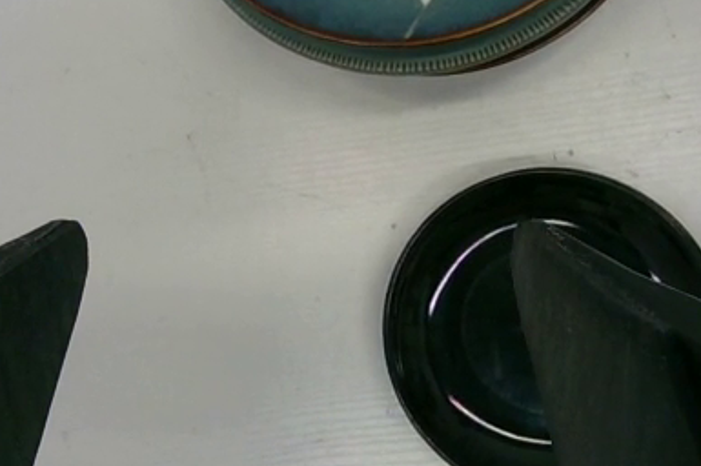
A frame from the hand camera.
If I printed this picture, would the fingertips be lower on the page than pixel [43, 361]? No.
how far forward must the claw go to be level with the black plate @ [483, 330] 7.0 cm.
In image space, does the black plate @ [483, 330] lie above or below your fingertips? Below.
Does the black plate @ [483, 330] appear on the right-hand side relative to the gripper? Yes.
